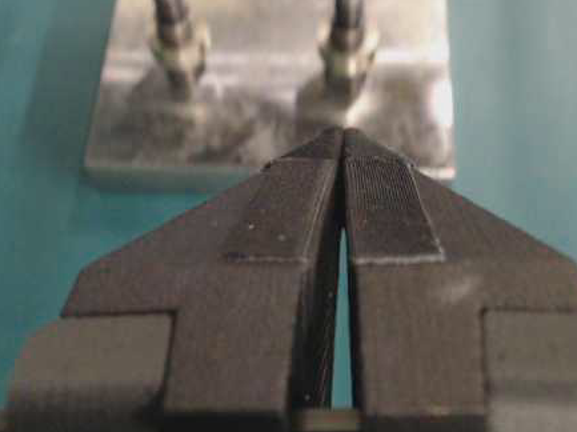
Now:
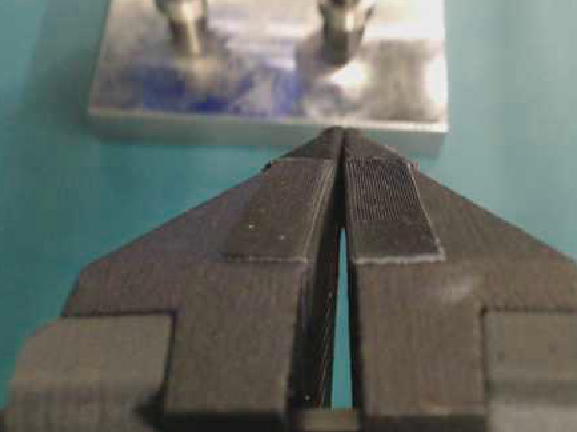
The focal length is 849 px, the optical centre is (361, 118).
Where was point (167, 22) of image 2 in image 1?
[164, 71]
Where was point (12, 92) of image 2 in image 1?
[9, 145]
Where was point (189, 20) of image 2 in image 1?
[188, 69]
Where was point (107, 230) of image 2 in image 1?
hidden
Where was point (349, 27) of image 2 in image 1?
[352, 72]
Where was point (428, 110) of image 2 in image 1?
[435, 154]
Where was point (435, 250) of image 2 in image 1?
on the gripper
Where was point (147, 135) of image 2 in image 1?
[147, 187]
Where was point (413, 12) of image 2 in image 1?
[417, 52]
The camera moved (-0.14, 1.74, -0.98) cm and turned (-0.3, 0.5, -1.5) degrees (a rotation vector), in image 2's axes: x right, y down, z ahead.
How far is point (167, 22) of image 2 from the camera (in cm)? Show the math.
In image 1: (164, 71)
Lens distortion: small
Without the rotation = (164, 71) rotated by (0.3, -0.5, 1.5) degrees = (157, 61)
Disparity in y = 61 - 22 = 39 px
Pixels from centre = 61 - 118 = -57 px
Depth = (focal length · move down - pixels from centre · move ahead) / disparity = (849 · 1.74 - (-57) · (-0.98)) / 39 = (1477.26 - 55.86) / 39 = 1421.4 / 39 = 36.4 cm
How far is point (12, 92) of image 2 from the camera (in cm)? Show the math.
In image 1: (9, 145)
Lens distortion: small
Without the rotation = (9, 145) rotated by (0.3, -0.5, 1.5) degrees = (0, 131)
Disparity in y = 131 - 92 = 39 px
Pixels from centre = 131 - 118 = 13 px
Depth = (focal length · move down - pixels from centre · move ahead) / disparity = (849 · 1.74 - 13 · (-0.98)) / 39 = (1477.26 - (-12.74)) / 39 = 1490 / 39 = 38.2 cm
